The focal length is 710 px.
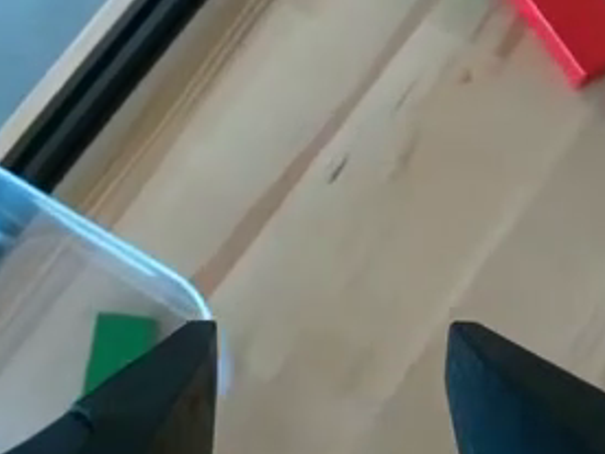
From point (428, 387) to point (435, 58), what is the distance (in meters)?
0.151

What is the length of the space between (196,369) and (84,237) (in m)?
0.261

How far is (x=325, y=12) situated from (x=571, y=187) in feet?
0.465

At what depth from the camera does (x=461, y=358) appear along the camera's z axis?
10.2 cm

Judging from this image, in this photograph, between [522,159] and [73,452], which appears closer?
[73,452]

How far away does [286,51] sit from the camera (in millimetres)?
345

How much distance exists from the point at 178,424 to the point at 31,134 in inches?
11.31

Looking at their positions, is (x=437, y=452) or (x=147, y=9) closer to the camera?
(x=437, y=452)

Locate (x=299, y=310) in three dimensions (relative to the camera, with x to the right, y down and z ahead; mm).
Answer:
(-2, 37, 313)

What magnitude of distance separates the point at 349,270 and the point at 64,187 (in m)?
0.143

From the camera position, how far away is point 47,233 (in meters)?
0.333

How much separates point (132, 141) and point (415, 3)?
15.2cm

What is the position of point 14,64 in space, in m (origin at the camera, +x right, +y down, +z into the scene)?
(-0.568, -0.319, 1.378)

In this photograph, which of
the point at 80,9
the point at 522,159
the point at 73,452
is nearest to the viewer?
the point at 73,452

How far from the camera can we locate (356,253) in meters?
0.316

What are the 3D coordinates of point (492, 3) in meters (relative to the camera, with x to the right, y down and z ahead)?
(0.089, -0.106, 0.339)

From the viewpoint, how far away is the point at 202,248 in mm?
325

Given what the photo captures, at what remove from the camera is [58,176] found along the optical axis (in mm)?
339

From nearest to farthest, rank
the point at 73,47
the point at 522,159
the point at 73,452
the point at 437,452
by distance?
1. the point at 73,452
2. the point at 437,452
3. the point at 522,159
4. the point at 73,47

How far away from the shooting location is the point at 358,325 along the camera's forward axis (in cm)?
30.8

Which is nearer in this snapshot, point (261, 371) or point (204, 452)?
point (204, 452)

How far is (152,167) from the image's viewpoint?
338 millimetres

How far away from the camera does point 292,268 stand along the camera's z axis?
0.318 m
